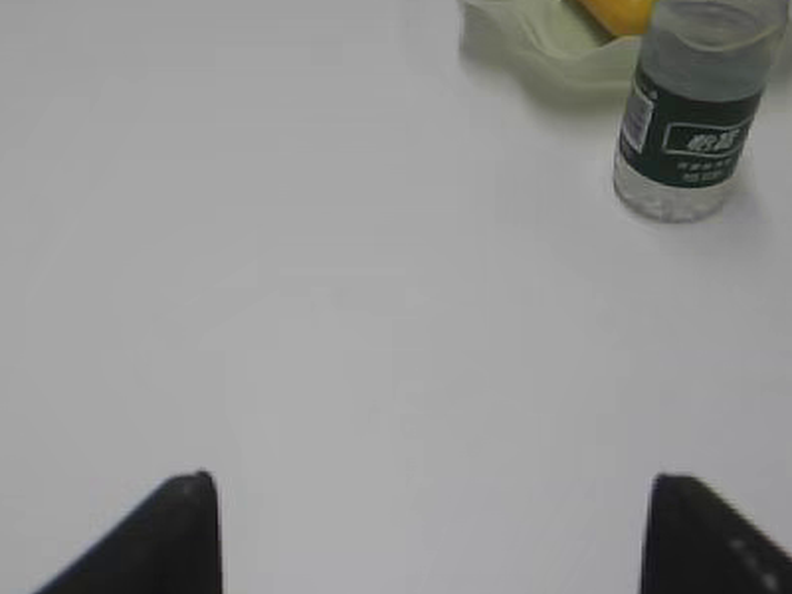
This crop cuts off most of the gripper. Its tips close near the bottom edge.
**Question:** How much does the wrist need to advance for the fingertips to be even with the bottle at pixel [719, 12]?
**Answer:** 31.4 cm

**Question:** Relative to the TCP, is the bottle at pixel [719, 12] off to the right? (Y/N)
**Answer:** Y

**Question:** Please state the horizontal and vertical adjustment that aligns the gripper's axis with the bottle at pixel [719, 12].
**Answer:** 12.3 cm right, 3.6 cm up

